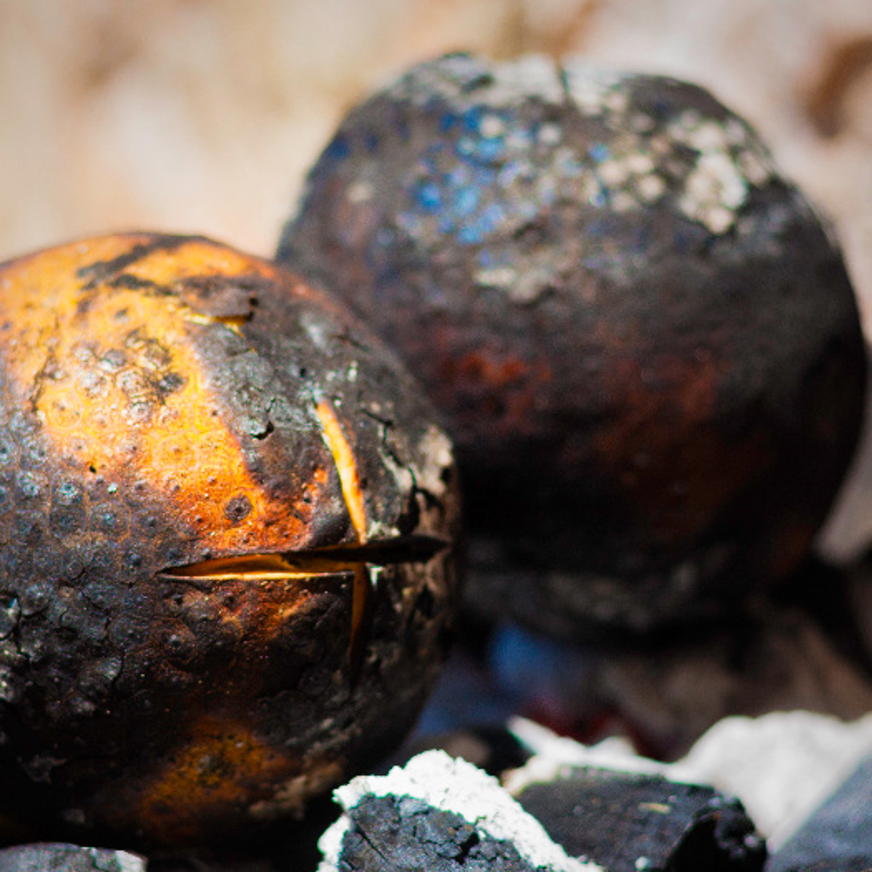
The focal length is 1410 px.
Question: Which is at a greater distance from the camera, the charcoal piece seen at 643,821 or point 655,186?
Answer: Probably point 655,186.

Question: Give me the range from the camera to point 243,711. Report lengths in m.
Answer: Point 243,711 sits about 0.160 m away.

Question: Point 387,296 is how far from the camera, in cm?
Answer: Roughly 21.0 cm from the viewpoint.

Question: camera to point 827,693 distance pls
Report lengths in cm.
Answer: Maybe 24.2 cm.

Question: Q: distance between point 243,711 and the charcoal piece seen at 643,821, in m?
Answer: roughly 0.053 m

